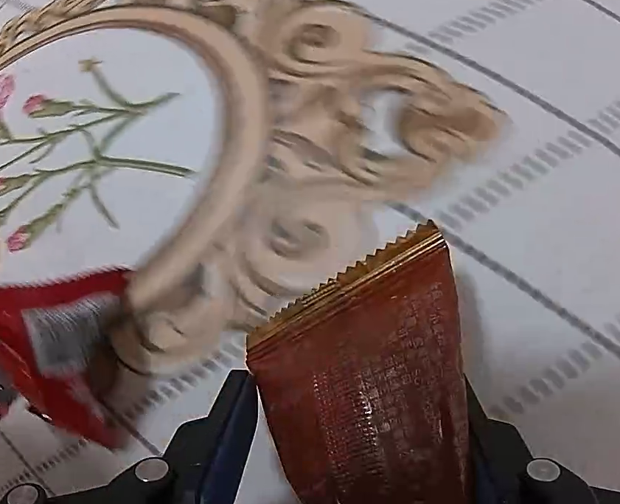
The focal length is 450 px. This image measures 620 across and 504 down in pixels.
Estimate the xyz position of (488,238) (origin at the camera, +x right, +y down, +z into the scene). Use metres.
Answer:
(0.053, -0.004, 0.129)

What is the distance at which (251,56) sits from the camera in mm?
161

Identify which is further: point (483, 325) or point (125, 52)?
point (125, 52)

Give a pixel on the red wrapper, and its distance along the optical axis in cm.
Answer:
(56, 340), 13.2 cm

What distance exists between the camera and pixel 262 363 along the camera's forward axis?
0.11 meters

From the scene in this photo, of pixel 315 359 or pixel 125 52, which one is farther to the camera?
pixel 125 52

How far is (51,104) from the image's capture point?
18.6 cm

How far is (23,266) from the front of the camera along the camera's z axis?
17.2 cm

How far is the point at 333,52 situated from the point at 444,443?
0.13m

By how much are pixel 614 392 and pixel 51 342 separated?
0.18m

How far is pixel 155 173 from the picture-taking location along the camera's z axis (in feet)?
0.53

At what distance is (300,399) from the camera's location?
9.9 centimetres

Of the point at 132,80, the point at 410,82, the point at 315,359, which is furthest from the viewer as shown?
the point at 132,80

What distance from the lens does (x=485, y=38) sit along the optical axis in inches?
5.53

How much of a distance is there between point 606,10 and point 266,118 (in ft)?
0.46

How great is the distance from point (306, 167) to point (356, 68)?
0.04 meters

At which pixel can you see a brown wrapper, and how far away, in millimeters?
[378,415], 89 millimeters

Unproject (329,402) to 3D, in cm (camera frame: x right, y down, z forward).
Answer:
(0.4, 3.2, 9.5)

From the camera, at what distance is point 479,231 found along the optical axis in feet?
0.43
